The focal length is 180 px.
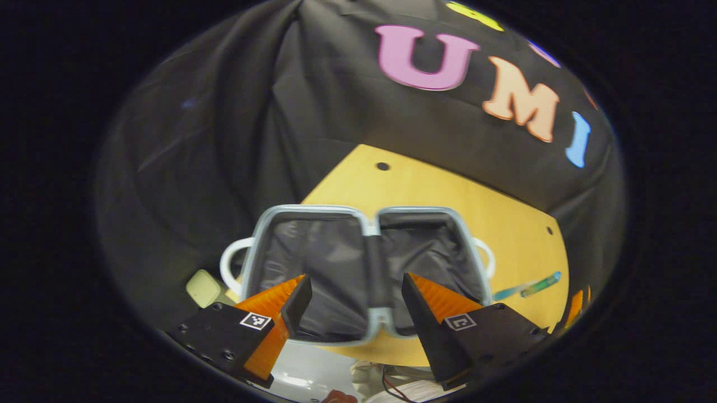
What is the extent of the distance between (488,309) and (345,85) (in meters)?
0.761

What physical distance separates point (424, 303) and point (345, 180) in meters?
0.506

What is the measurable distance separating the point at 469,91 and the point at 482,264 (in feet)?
1.918

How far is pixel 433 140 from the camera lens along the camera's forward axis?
1.955 feet

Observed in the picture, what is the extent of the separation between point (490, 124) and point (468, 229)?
45.8cm

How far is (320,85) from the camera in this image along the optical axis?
1.838 ft

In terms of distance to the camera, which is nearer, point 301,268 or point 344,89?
point 301,268

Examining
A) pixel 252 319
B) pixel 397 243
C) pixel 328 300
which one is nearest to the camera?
pixel 252 319

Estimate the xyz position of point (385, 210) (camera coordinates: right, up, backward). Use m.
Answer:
(0.059, -0.014, -0.378)

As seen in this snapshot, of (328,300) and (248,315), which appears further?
(328,300)

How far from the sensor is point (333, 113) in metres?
0.659

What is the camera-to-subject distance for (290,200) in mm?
1003

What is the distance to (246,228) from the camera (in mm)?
770

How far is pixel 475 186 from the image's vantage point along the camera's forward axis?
59.7cm

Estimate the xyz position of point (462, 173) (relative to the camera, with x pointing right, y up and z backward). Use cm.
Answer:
(41.9, 14.2, -62.5)

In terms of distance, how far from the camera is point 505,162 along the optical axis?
18.97 inches

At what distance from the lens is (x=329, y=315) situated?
9.65 inches
